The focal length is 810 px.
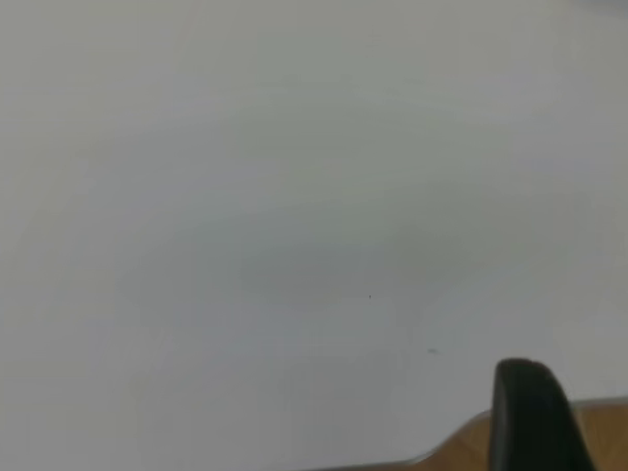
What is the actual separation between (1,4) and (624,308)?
1.500 ft

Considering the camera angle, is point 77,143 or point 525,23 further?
point 525,23

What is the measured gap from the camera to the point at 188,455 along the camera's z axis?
1.461ft

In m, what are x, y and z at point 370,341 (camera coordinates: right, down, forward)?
(0.033, 0.062, 0.471)

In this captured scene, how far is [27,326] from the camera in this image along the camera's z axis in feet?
1.561

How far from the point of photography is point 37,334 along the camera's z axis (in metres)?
0.474

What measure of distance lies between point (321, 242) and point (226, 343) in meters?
0.085

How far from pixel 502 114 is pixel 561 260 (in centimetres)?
10.9

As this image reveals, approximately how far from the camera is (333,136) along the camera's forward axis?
1.731ft

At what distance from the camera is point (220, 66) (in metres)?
0.550

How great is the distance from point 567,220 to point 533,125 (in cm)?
7.1

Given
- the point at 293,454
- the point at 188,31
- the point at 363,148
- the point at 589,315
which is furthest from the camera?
the point at 188,31

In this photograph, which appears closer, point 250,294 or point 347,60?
point 250,294

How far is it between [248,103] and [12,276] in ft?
0.595

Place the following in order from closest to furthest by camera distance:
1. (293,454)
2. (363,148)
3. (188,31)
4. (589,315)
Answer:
(293,454) < (589,315) < (363,148) < (188,31)

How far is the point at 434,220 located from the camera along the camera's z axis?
50.2 centimetres

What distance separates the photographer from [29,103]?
1.764 ft

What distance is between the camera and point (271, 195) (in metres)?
0.510

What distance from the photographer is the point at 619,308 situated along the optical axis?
0.478 m

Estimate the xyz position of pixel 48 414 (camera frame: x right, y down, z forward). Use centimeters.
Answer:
(-14.5, 9.9, 45.5)

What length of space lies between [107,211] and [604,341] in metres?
0.309

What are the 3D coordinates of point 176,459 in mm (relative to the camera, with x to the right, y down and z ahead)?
(-74, 122, 445)

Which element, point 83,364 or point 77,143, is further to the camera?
point 77,143
